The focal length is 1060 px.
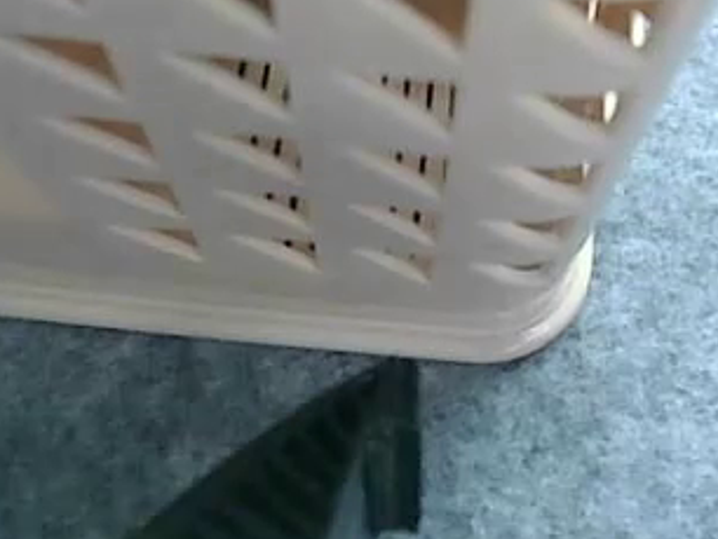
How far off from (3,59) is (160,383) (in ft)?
0.26

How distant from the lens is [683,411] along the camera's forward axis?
0.17 m

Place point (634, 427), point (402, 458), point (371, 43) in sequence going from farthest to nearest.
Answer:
point (634, 427) > point (402, 458) > point (371, 43)

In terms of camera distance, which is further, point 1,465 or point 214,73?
point 1,465

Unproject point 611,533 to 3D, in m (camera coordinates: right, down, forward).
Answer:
(0.039, 0.041, 0.166)

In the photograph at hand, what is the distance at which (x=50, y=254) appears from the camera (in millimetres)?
162

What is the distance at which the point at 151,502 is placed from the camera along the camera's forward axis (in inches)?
6.73

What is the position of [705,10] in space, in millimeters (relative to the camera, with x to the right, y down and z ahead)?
(30, -22, 87)

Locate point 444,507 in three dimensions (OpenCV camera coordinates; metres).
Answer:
(0.013, 0.037, 0.167)

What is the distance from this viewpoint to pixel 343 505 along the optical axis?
0.352 feet

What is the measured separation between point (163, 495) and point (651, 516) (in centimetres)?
7.6

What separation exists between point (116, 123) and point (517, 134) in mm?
46

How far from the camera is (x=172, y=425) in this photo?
174mm

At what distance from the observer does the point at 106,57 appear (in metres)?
0.11

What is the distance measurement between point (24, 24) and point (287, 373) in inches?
3.41

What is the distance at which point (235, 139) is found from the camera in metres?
0.12

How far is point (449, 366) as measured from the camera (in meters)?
0.17

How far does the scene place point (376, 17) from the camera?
0.298 feet

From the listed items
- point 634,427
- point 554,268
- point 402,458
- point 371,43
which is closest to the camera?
point 371,43

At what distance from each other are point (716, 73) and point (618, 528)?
86mm

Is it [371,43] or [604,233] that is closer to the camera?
[371,43]

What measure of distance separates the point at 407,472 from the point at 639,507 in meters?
0.06
